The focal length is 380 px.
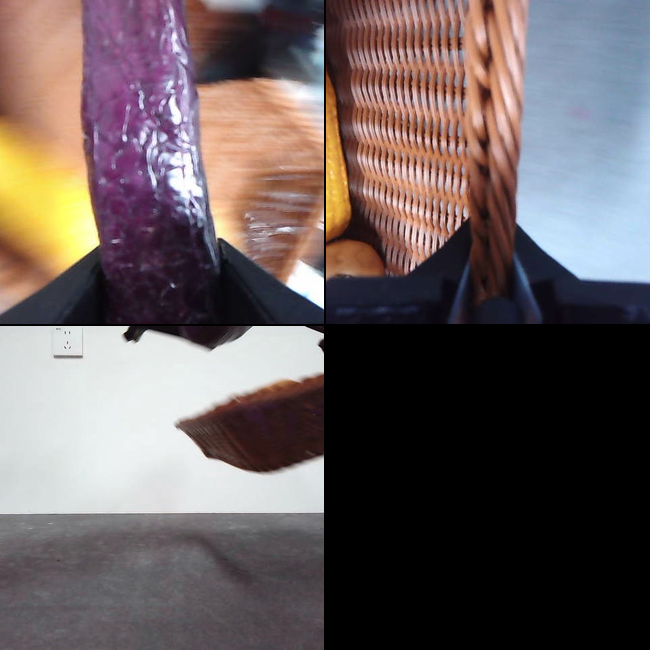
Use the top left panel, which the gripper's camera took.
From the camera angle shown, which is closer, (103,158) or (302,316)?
(302,316)

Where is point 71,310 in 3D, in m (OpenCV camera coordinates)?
(-0.021, 0.034, 0.085)

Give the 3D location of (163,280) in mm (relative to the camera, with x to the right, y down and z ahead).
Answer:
(0, 32, 101)

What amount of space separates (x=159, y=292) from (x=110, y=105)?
2.04 inches

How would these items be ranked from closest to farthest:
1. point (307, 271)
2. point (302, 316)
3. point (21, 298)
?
point (302, 316), point (21, 298), point (307, 271)

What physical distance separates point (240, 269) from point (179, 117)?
0.149 ft

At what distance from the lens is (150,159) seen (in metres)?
0.100

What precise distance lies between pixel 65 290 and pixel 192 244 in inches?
1.36

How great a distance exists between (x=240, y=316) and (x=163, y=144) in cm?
5.0

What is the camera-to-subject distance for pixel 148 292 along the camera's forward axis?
102 mm

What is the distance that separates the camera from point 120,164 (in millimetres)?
101

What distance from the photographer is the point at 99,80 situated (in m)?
0.103

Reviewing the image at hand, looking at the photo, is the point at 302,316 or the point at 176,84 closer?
the point at 302,316

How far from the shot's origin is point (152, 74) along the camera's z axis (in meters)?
0.102

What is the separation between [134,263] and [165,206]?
1.8 centimetres

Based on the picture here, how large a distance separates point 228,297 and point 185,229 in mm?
25

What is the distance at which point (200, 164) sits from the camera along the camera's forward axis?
0.345 feet

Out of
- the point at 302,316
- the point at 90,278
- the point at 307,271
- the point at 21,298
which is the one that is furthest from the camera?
the point at 307,271

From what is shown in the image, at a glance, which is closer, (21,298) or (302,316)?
(302,316)

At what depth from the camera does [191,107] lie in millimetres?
105

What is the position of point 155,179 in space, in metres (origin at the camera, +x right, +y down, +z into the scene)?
(-0.002, 0.005, 0.100)

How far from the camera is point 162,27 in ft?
0.337

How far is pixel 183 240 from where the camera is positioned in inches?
3.98
